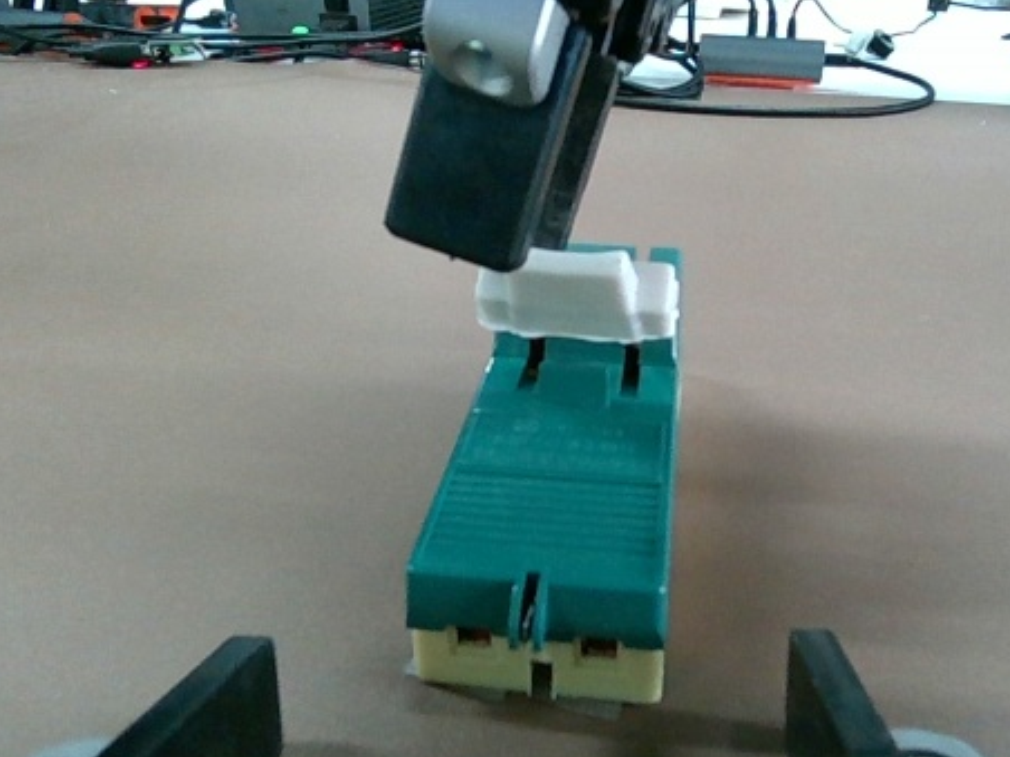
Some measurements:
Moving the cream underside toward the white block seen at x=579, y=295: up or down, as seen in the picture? up
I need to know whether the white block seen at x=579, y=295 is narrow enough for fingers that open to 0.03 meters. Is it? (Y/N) Y
